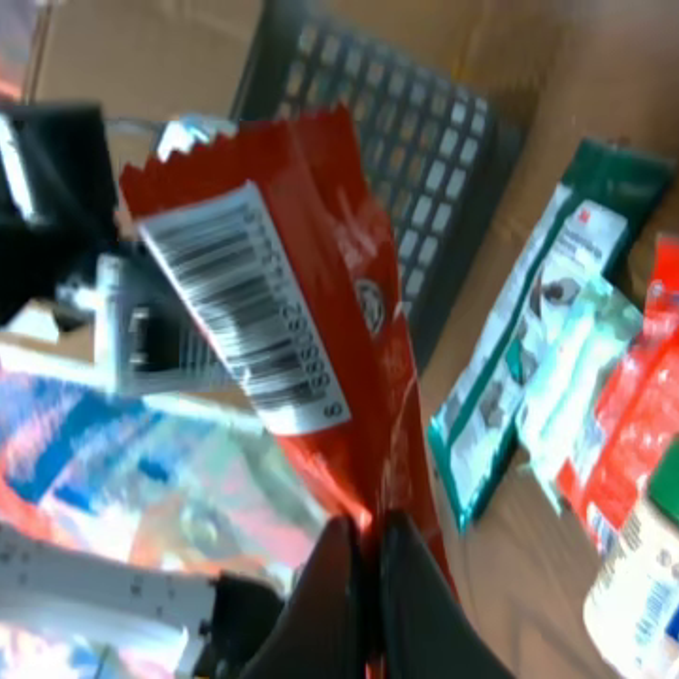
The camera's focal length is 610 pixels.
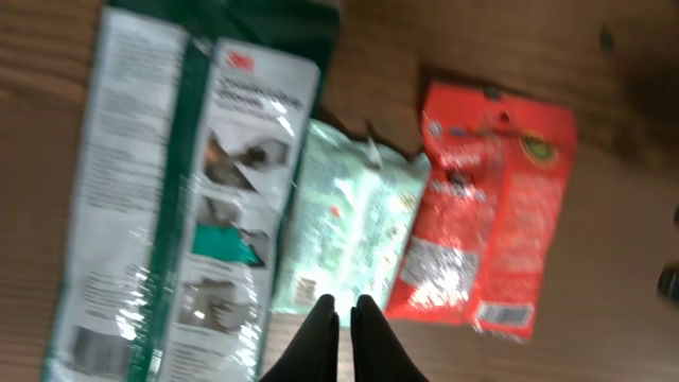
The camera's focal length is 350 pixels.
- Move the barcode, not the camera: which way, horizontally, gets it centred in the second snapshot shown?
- Right.
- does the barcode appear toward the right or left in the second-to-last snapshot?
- Left.
